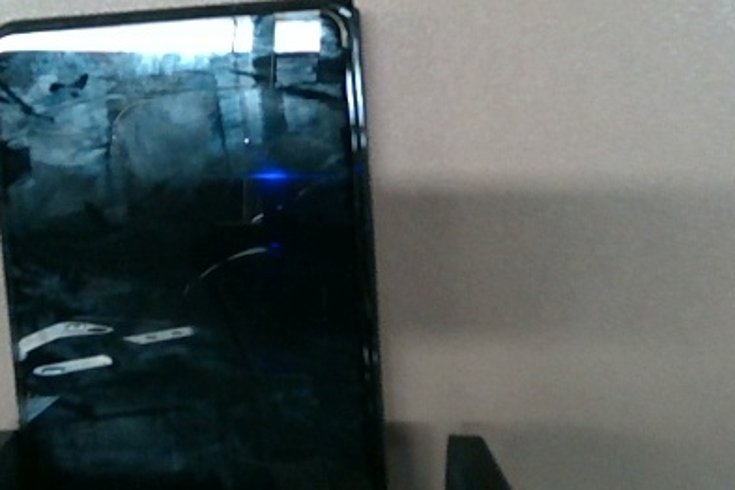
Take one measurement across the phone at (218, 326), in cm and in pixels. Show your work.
Actual size ≈ 7.1 cm
Edge pixels: (12, 342), (376, 314)
Size in the image = sqrt((376 - 12)^2 + (342 - 314)^2) = 365 px
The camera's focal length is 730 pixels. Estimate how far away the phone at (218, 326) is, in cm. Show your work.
Depth = focal length * actual size / size in the image = 730 * 7.1 / 365 = 14.2 cm
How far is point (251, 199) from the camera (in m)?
0.14
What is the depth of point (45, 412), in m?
0.14
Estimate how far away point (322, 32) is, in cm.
13.3
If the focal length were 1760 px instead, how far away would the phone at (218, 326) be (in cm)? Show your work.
Depth = focal length * actual size / size in the image = 1760 * 7.1 / 365 = 34.2 cm
